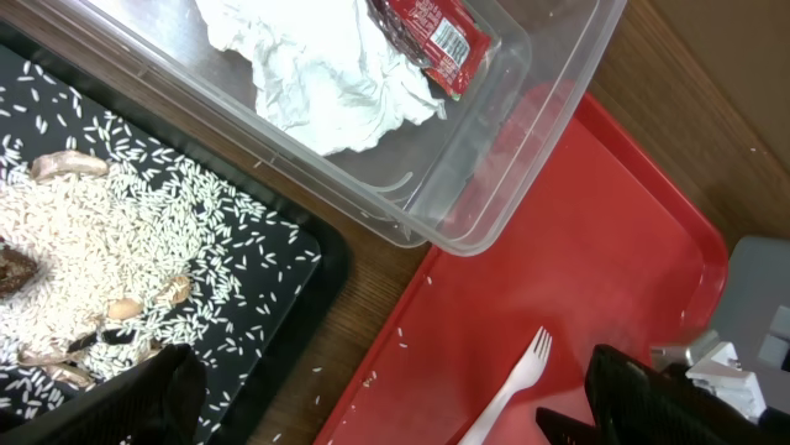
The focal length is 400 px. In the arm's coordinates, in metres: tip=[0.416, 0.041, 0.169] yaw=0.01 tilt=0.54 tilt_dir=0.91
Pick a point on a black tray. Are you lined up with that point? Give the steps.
Black tray: pixel (309, 288)
Going straight down, the gripper lands at: (299, 263)
Gap right in the image ≈ 0.007 m
Gap up in the image ≈ -0.017 m
Image right, in the arm's axes = (cos(yaw), sin(yaw)) = (cos(0.01), sin(0.01)) = (1.000, 0.010)
Image up, in the arm's axes = (-sin(yaw), cos(yaw)) = (-0.010, 1.000)
Move = gap right · image right + gap up · image up = 0.007 · (1.000, 0.010) + (-0.017) · (-0.010, 1.000) = (0.007, -0.017) m
Target = tip + move = (0.416, 0.041) + (0.007, -0.017) = (0.423, 0.024) m
Length of the move = √(0.007² + (-0.017)²) = 0.018 m
Lined up (within 0.02 m)? 0.018 < 0.02, so yes
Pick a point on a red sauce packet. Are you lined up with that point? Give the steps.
Red sauce packet: pixel (453, 42)
Going straight down, the gripper lands at: (299, 263)
Gap right in the image ≈ 0.100 m
Gap up in the image ≈ 0.149 m
Image right, in the arm's axes = (cos(yaw), sin(yaw)) = (cos(0.01), sin(0.01)) = (1.000, 0.010)
Image up, in the arm's axes = (-sin(yaw), cos(yaw)) = (-0.010, 1.000)
Move = gap right · image right + gap up · image up = 0.100 · (1.000, 0.010) + 0.149 · (-0.010, 1.000) = (0.099, 0.150) m
Target = tip + move = (0.416, 0.041) + (0.099, 0.150) = (0.515, 0.191) m
Length of the move = √(0.099² + 0.150²) = 0.180 m
Lined up (within 0.02 m)? 0.180 ≥ 0.02, so no
